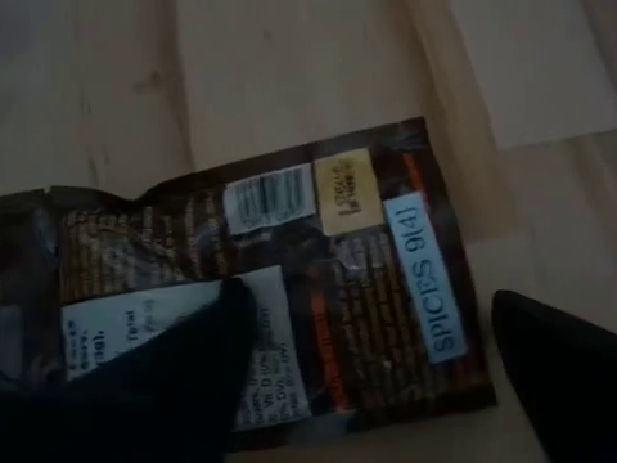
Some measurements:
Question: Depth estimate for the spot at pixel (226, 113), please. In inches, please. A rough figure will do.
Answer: 5 in

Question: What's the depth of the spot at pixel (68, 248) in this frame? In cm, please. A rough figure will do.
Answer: 12 cm

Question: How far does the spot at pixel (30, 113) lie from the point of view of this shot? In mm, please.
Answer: 142 mm

